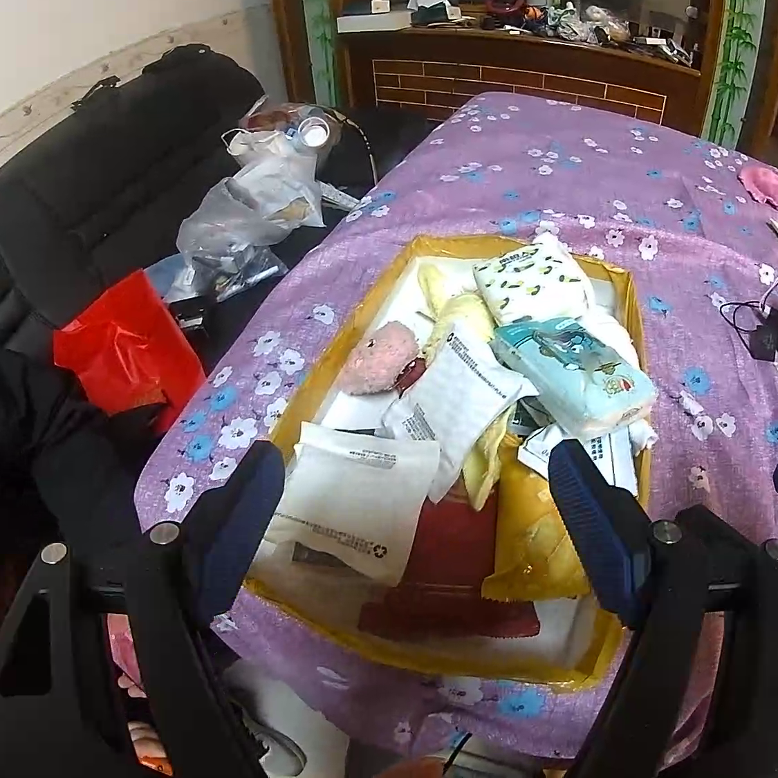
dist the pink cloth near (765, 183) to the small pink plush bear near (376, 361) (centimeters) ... 72
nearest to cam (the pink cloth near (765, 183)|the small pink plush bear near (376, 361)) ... small pink plush bear
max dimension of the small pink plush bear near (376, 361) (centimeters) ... 5
